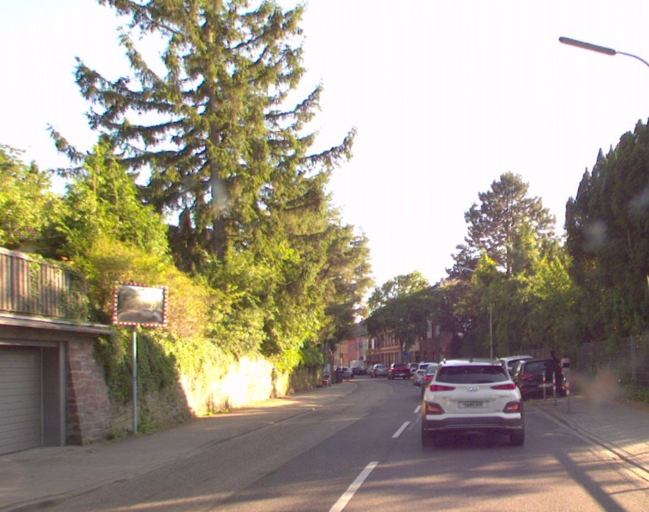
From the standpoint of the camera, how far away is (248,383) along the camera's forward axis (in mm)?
23662

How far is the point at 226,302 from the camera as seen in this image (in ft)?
70.2

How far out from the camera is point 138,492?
811cm

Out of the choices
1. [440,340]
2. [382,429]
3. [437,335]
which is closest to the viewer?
[382,429]

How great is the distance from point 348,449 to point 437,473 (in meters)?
2.94

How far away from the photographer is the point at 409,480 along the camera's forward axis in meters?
7.23

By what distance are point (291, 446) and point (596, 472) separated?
6.06 m

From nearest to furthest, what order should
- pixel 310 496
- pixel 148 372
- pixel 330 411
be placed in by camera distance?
1. pixel 310 496
2. pixel 148 372
3. pixel 330 411

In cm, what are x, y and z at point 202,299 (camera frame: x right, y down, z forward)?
(-356, 142, 1962)

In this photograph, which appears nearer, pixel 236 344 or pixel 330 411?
pixel 330 411

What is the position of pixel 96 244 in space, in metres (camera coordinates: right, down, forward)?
(-5.71, -0.17, 17.46)

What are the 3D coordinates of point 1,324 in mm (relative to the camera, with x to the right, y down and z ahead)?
(-4818, 1131, 10410)

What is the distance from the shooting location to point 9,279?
11.8m

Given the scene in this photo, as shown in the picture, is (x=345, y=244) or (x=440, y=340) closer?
(x=345, y=244)

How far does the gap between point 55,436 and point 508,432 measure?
8.73 m

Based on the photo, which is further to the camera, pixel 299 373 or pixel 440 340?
pixel 440 340

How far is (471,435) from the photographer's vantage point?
9.93 metres

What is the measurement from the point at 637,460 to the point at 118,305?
11108 millimetres

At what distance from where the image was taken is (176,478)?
8.96m

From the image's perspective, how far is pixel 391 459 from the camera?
894cm

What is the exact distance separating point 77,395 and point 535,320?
904 inches

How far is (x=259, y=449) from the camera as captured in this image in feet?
36.7

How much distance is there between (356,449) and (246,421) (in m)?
7.15
